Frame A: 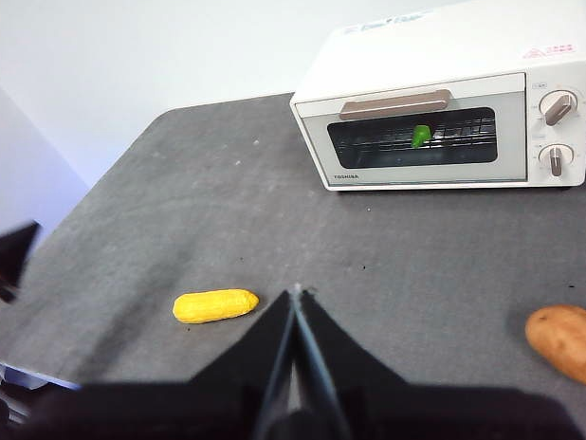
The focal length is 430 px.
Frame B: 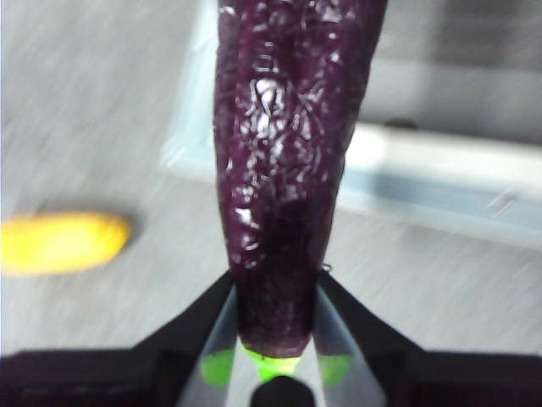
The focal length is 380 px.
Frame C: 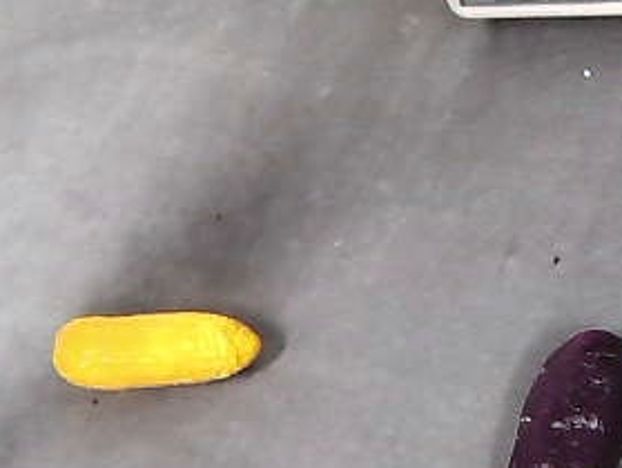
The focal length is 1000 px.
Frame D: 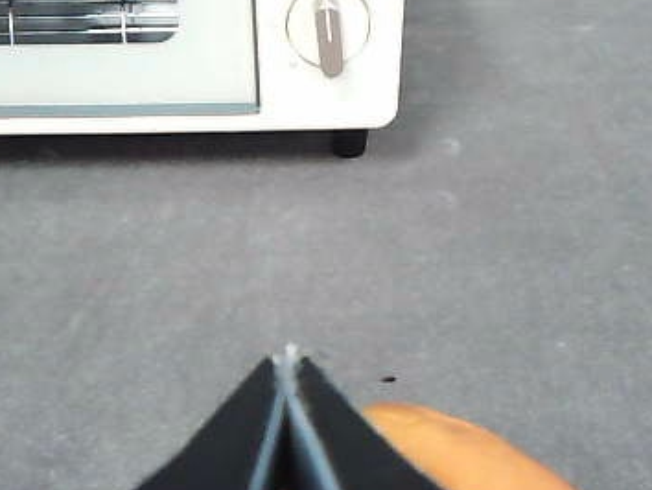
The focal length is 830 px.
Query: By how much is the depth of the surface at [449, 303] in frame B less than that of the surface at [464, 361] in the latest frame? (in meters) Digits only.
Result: 0.07
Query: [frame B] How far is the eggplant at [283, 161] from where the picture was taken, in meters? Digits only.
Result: 0.10
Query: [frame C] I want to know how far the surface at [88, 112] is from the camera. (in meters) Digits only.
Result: 0.74
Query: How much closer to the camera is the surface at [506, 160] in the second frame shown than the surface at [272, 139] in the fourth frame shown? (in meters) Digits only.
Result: 0.21
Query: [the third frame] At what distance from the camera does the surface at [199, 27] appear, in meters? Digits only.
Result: 0.73
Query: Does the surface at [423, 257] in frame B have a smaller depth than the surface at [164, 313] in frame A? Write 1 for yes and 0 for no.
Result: 1
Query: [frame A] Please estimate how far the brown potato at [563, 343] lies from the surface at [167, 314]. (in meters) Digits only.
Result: 0.53
